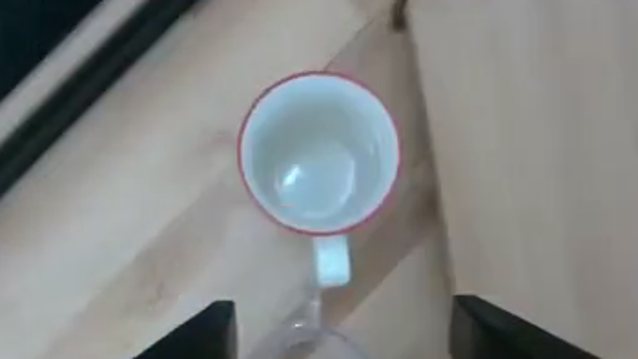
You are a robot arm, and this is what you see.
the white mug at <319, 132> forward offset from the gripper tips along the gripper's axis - 0.21 m
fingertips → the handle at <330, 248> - 0.20 m
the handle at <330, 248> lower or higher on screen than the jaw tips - higher
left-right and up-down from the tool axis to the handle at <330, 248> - 0.01 m right and 0.06 m down
